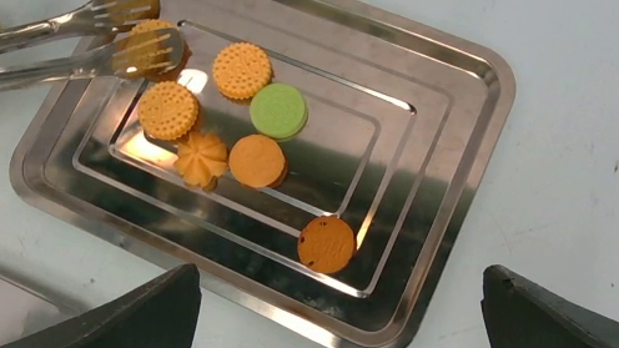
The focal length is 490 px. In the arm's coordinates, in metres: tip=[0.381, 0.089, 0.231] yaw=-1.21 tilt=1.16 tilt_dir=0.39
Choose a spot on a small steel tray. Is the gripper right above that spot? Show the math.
Small steel tray: at (409, 101)
Spot straight below the gripper: (360, 320)
Error right in the image ≈ 0.041 m
Error up in the image ≈ 0.169 m
Image right, in the arm's axes = (cos(yaw), sin(yaw)) = (cos(-1.21), sin(-1.21)) = (0.353, -0.936)
Image up, in the arm's axes = (-sin(yaw), cos(yaw)) = (0.936, 0.353)
Move = error right × image right + error up × image up = 0.041 × (0.353, -0.936) + 0.169 × (0.936, 0.353) = (0.173, 0.021) m
New position = tip + move = (0.381, 0.089) + (0.173, 0.021) = (0.554, 0.110) m
Length of the move = √(0.173² + 0.021²) = 0.174 m
Lined up (within 0.02 m)? 0.174 ≥ 0.02, so no
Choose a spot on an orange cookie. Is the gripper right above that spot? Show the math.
Orange cookie: at (327, 241)
Spot straight below the gripper: (360, 320)
Error right in the image ≈ -0.023 m
Error up in the image ≈ 0.057 m
Image right, in the arm's axes = (cos(yaw), sin(yaw)) = (cos(-1.21), sin(-1.21)) = (0.353, -0.936)
Image up, in the arm's axes = (-sin(yaw), cos(yaw)) = (0.936, 0.353)
Move = error right × image right + error up × image up = -0.023 × (0.353, -0.936) + 0.057 × (0.936, 0.353) = (0.045, 0.042) m
New position = tip + move = (0.381, 0.089) + (0.045, 0.042) = (0.426, 0.131) m
Length of the move = √(0.045² + 0.042²) = 0.062 m
Lined up (within 0.02 m)? 0.062 ≥ 0.02, so no
